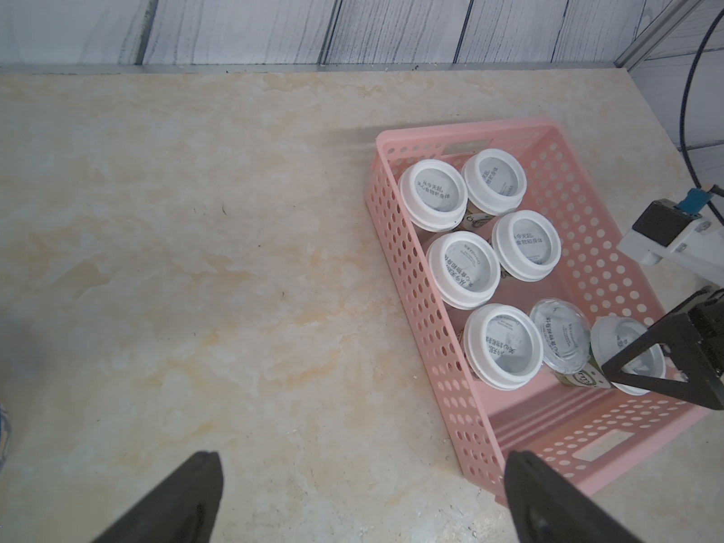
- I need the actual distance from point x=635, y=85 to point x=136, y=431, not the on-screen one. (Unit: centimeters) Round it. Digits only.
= 97
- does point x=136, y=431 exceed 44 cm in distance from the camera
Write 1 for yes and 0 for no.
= 0
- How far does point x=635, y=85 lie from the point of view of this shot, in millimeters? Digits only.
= 650
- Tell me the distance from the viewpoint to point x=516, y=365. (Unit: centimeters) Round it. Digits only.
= 27
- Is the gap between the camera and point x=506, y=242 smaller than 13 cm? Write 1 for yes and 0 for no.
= 0
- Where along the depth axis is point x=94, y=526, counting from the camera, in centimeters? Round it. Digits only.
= 21
